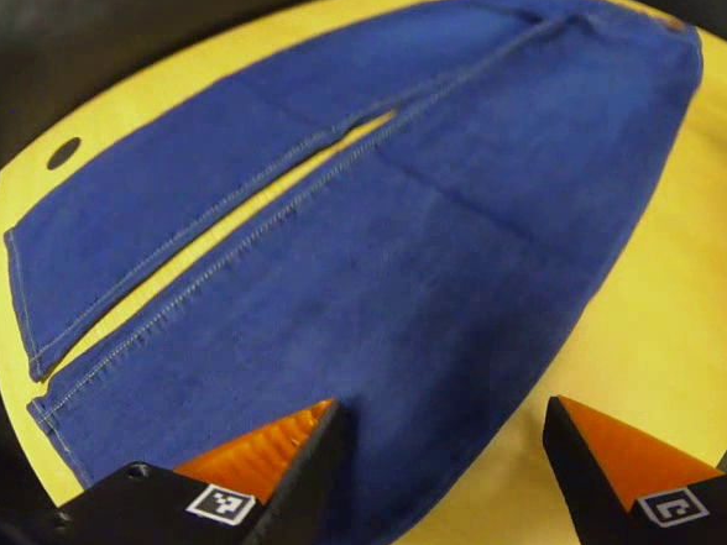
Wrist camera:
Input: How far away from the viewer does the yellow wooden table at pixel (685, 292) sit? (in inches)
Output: 6.8 inches.
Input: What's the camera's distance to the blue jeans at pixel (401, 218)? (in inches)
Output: 8.8 inches.
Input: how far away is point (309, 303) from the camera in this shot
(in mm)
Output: 201 millimeters.
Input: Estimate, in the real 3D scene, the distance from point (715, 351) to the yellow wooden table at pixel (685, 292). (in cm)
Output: 4.5 centimeters.
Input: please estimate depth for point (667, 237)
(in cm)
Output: 19.1 centimeters.
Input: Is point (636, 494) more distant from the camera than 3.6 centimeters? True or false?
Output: True.
